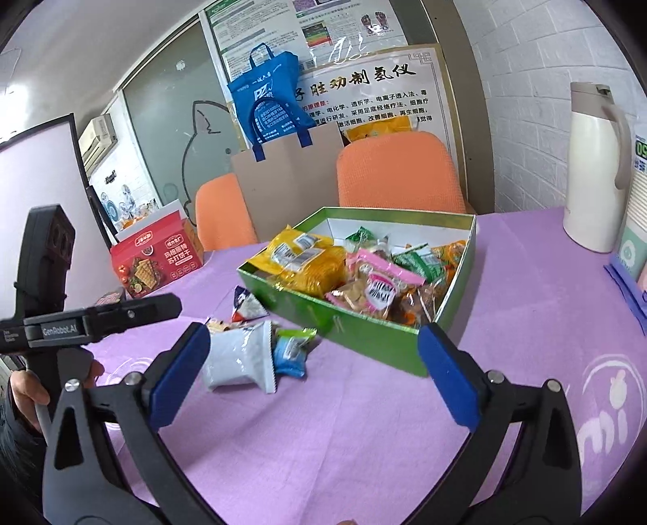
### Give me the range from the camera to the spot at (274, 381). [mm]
Estimated at 237 millimeters.

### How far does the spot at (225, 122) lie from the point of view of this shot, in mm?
About 1084 millimeters.

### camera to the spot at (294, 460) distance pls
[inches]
I'd say 6.3 inches.

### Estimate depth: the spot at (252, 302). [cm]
It's roughly 34.2 centimeters from the lens.

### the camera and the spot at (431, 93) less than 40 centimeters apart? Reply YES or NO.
NO

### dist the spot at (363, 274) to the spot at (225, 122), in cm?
119.3 centimeters or so.

